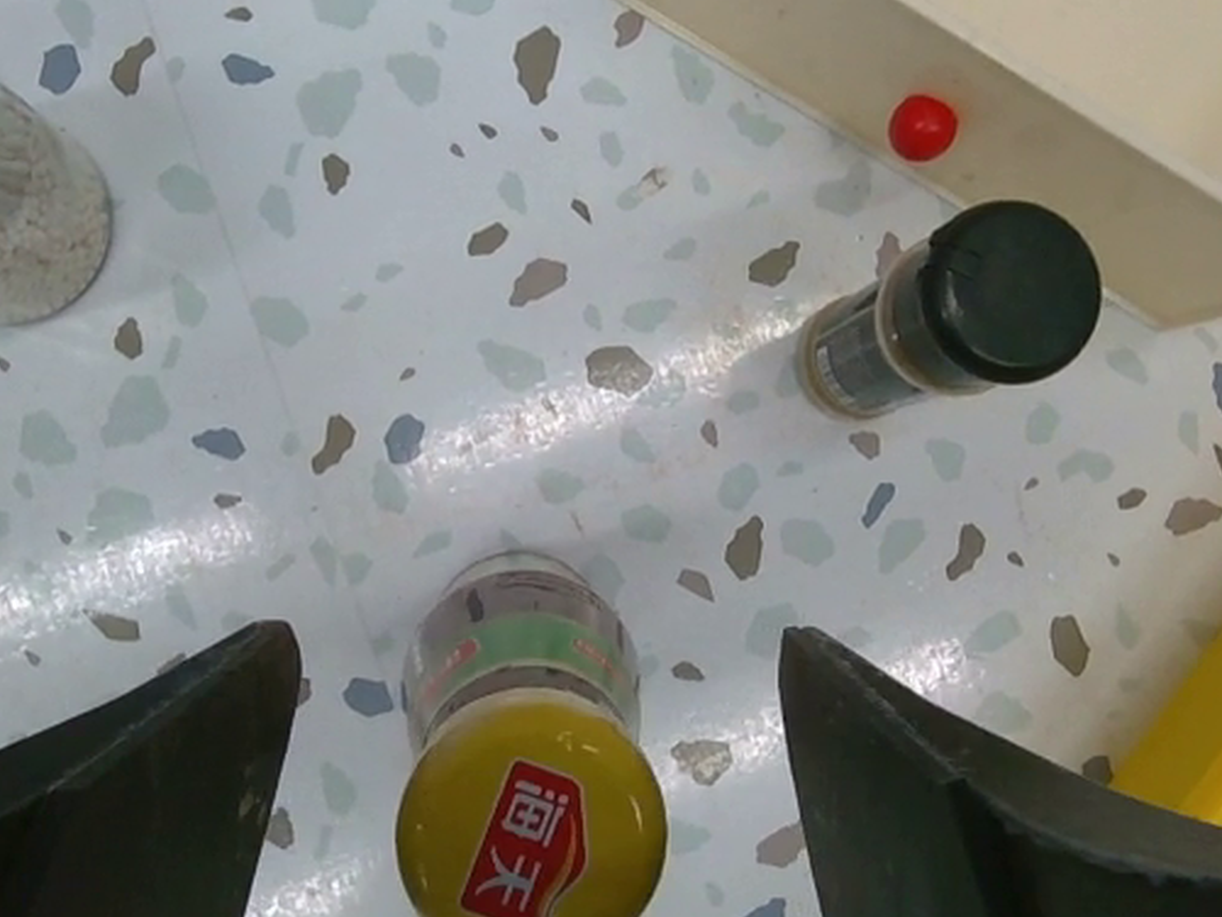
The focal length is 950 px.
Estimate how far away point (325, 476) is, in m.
0.297
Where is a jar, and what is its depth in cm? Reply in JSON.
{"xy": [993, 301], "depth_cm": 20.6}
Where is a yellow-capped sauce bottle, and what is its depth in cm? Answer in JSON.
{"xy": [532, 810], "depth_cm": 11.2}
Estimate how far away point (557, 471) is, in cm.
30.3
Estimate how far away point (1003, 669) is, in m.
0.313
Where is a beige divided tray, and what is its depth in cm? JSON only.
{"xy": [1140, 57], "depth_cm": 31.6}
